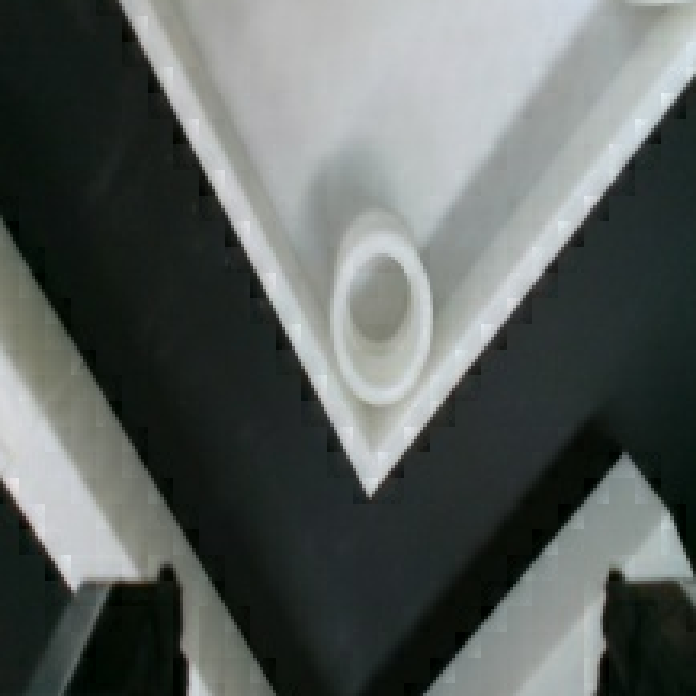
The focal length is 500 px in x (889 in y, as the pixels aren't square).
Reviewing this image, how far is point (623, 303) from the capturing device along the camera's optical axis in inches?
7.44

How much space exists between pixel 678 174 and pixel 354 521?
0.140 meters

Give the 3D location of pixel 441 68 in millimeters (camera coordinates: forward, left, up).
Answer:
(172, -32, 53)

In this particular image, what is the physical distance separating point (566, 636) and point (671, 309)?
0.265ft

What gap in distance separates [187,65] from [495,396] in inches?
4.98

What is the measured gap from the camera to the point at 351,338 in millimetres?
169

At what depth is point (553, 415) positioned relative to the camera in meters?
0.196

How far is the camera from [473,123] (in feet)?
0.573

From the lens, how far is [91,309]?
18.6cm

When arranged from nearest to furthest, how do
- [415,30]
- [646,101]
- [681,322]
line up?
[646,101] < [415,30] < [681,322]

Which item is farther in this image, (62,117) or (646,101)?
(62,117)

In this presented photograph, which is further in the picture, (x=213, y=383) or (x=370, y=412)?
(x=213, y=383)

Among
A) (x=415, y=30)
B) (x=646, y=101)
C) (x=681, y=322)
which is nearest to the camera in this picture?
(x=646, y=101)

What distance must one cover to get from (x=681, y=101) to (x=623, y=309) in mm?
45

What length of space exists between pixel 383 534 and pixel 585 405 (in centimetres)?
8.4

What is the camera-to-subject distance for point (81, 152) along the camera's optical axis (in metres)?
0.176

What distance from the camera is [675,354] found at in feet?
0.633

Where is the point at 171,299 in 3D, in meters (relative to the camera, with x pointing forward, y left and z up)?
(0.185, 0.064, 0.010)

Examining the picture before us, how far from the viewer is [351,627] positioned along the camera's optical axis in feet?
0.689

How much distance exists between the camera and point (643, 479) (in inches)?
7.34

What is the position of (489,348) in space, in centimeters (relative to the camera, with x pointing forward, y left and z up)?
(19.1, -5.3, 0.0)

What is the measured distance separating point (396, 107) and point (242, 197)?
0.188ft

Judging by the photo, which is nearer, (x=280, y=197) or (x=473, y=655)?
(x=280, y=197)
